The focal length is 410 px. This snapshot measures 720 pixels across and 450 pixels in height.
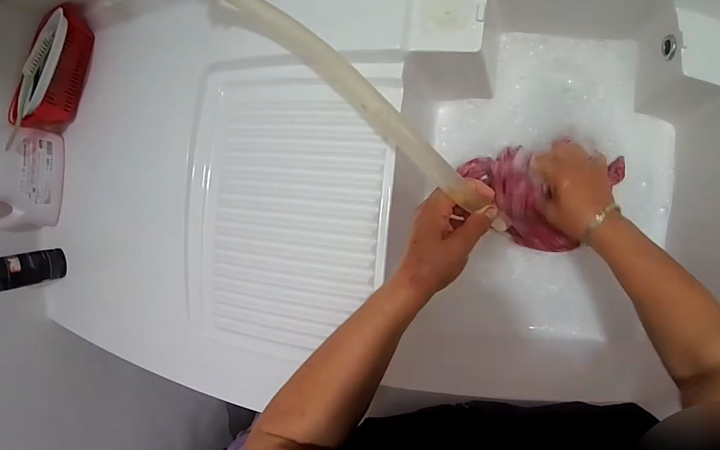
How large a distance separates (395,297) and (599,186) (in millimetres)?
259

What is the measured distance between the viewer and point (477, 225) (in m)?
0.369

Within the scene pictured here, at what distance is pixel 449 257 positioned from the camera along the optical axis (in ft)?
1.192

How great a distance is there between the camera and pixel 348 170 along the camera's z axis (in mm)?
452

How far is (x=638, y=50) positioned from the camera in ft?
1.415

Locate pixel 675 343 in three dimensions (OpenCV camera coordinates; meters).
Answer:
(0.275, 0.112, 0.274)

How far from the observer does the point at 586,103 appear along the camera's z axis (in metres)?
0.484

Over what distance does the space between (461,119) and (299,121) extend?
9.60 inches

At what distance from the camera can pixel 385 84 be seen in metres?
0.446

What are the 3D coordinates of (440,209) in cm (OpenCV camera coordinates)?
(7.4, -1.4, 37.4)

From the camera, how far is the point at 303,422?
12.97 inches

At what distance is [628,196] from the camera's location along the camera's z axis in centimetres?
49.1

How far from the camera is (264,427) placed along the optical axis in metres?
0.336

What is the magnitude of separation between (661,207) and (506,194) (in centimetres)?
25.9

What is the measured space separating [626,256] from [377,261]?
26.7 centimetres

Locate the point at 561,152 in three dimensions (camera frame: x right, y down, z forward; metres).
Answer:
(0.229, -0.085, 0.423)

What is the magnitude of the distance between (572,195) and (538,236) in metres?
0.097

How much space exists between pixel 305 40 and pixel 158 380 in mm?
865
